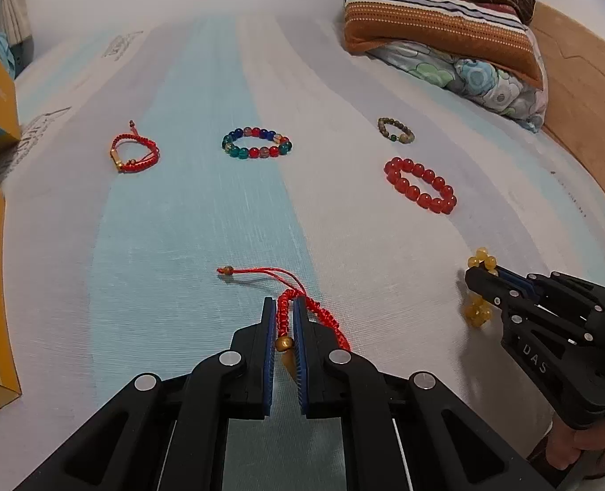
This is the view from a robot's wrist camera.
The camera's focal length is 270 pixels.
Input: Tell which is farther away: the surface at (249, 38) or the surface at (139, 254).
Output: The surface at (249, 38).
Input: please estimate depth for the surface at (292, 137)
Output: 27.8 cm.
Input: Please tell me the depth of the surface at (274, 92) as seen from the camera.
Output: 36.7 cm.
